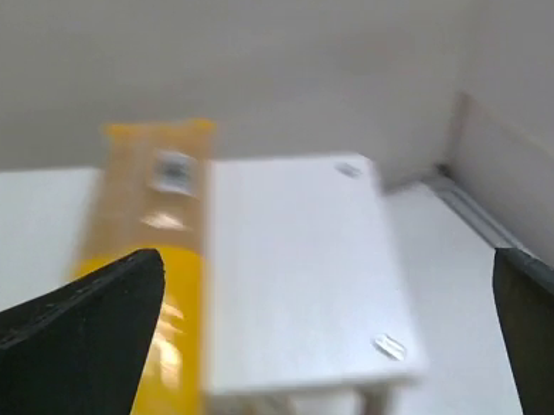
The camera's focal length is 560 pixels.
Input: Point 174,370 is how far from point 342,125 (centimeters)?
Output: 57.7
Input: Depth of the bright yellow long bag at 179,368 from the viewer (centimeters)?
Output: 29.0
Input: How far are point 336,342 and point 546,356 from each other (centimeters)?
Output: 22.9
